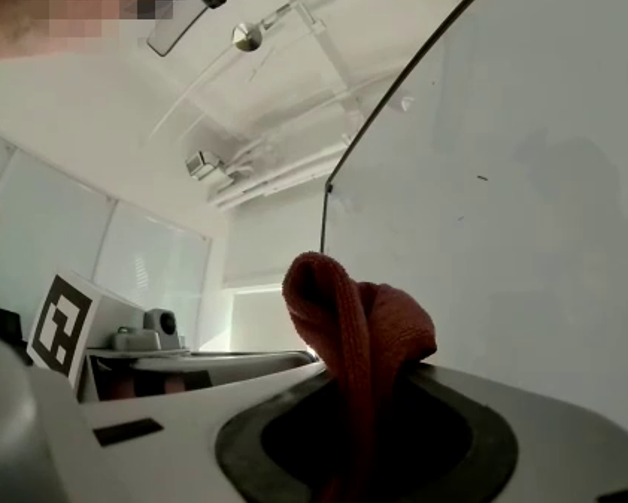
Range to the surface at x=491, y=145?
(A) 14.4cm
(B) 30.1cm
(A) 14.4cm
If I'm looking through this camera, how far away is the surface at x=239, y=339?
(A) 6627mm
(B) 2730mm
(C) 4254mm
(B) 2730mm
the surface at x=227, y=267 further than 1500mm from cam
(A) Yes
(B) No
(A) Yes
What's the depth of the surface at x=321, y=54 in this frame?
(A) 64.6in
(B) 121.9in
(A) 64.6in
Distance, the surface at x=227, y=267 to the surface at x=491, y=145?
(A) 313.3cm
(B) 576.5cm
(A) 313.3cm
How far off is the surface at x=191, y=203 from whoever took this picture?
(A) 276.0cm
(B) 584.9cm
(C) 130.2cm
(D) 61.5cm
(A) 276.0cm
